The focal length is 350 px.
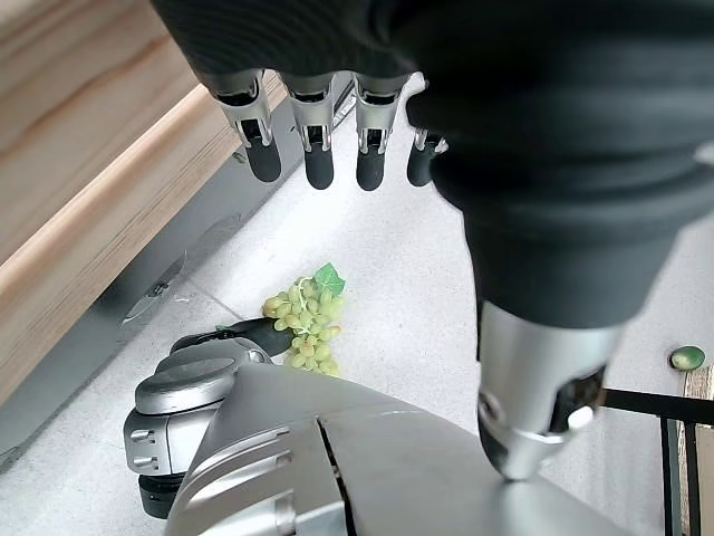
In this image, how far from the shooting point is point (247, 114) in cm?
12.4

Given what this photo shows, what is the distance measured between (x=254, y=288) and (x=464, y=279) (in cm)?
60.9

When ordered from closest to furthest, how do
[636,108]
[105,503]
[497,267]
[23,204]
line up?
[636,108]
[497,267]
[23,204]
[105,503]

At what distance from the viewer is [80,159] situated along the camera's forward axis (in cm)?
11.3

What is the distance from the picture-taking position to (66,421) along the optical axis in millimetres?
551

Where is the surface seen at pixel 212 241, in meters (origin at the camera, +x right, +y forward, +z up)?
(-0.303, 0.699, 0.089)

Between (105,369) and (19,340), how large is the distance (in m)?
0.522

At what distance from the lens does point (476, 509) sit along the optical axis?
9.0cm

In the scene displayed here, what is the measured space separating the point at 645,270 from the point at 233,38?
8.8 cm

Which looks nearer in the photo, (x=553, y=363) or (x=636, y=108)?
(x=636, y=108)

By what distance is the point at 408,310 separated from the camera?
912 millimetres

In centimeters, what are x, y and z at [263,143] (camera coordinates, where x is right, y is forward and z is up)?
(-4.2, 14.5, 5.9)

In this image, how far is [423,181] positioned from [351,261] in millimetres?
687

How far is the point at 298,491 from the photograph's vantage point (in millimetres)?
104

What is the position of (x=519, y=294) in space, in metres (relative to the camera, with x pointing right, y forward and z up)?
(0.028, 0.064, -0.001)

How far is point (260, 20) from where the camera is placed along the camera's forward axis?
65 millimetres

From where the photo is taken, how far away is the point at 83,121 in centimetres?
10.2

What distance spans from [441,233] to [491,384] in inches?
38.36

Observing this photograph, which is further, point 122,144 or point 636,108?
point 122,144

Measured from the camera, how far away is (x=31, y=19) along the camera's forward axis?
0.073m

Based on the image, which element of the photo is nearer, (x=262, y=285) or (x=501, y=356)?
(x=501, y=356)

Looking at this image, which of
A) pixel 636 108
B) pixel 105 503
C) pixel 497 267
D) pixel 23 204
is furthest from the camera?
pixel 105 503

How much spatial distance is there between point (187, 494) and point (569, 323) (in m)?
0.125
